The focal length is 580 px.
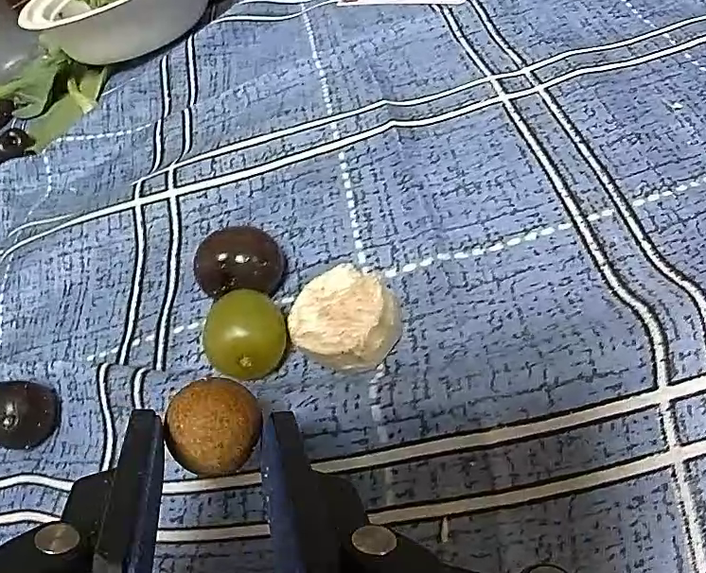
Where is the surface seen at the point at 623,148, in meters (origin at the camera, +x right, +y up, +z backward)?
(0.095, 0.045, -0.180)

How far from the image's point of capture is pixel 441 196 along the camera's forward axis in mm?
192

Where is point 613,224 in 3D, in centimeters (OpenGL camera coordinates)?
(8.0, 1.8, -16.3)

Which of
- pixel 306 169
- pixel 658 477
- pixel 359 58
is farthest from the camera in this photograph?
pixel 359 58

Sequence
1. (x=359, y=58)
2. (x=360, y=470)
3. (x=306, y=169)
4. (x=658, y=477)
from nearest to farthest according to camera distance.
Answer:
(x=658, y=477) → (x=360, y=470) → (x=306, y=169) → (x=359, y=58)

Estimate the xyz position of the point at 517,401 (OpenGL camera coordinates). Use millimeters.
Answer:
(41, -27, -135)

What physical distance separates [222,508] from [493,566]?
0.070 metres

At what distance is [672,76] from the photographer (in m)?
0.193

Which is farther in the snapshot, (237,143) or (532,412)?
(237,143)

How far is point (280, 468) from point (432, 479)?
1.83 inches

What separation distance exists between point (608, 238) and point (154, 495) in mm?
139

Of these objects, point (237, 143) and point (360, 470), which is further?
point (237, 143)

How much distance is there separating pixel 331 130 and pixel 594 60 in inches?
4.55

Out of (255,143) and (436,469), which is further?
(255,143)

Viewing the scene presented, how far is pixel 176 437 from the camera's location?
116 millimetres

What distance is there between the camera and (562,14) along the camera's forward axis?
24.0cm

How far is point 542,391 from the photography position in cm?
13.5

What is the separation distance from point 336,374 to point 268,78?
0.175 metres

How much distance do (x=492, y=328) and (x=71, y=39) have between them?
32.2 cm

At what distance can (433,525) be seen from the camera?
12.5cm

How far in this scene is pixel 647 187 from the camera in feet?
0.548

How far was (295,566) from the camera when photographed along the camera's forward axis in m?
0.078

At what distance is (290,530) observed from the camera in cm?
8.4
